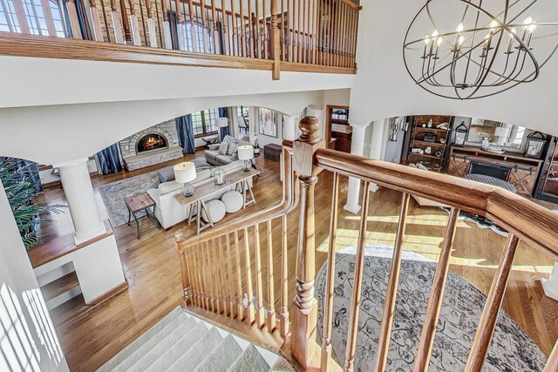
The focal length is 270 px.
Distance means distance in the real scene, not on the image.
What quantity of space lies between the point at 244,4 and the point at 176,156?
5.21 metres

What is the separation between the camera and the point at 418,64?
150 inches

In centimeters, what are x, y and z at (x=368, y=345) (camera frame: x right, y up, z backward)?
(97, -174, -290)

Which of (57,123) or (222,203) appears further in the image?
(222,203)

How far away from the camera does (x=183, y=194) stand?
5.02 meters

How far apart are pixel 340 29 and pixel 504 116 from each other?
2454 mm

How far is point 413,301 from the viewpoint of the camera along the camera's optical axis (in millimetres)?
3436

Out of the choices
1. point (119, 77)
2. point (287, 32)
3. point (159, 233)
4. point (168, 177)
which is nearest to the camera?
point (119, 77)

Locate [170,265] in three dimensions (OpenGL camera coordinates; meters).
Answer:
(-1.69, -1.23, -4.14)

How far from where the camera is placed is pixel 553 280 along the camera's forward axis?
3477 millimetres

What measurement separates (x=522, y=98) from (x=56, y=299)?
6.13m

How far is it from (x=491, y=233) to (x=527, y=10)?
3671mm

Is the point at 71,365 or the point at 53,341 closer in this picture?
the point at 53,341

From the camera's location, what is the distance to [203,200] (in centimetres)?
532

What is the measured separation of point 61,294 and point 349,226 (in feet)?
14.9

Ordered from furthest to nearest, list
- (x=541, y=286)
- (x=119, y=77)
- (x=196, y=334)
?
(x=541, y=286) > (x=196, y=334) > (x=119, y=77)

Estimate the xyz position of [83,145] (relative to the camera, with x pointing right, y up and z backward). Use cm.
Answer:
(-189, 40, -257)

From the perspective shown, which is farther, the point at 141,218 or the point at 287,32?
the point at 141,218

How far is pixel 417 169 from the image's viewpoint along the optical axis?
648 mm

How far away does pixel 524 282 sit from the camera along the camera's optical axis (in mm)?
3736

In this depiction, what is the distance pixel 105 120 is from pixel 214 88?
115 cm

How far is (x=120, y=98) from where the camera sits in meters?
1.97

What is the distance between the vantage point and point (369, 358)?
2760mm
